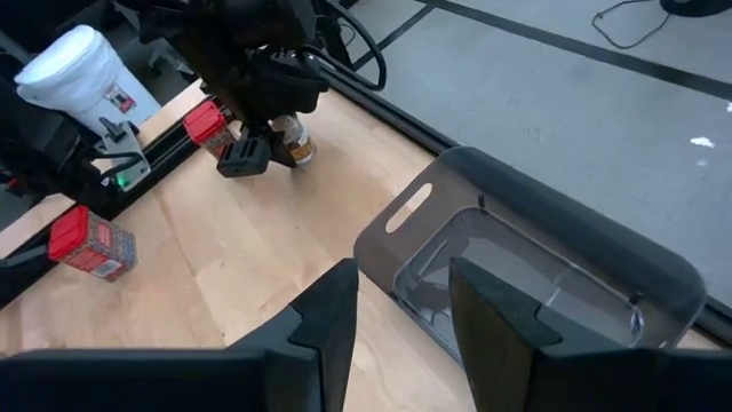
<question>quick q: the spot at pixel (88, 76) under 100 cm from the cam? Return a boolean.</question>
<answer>false</answer>
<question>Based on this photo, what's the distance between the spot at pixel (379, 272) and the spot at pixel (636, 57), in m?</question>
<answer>1.662 m</answer>
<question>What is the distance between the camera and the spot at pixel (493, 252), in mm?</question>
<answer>It's 338 mm away.</answer>
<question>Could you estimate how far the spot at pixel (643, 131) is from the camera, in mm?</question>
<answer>I'd estimate 1261 mm.</answer>
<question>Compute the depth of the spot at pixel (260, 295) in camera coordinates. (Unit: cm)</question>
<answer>That's 39.8 cm.</answer>
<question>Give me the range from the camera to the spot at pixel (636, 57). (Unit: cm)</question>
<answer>It's 143.7 cm away.</answer>
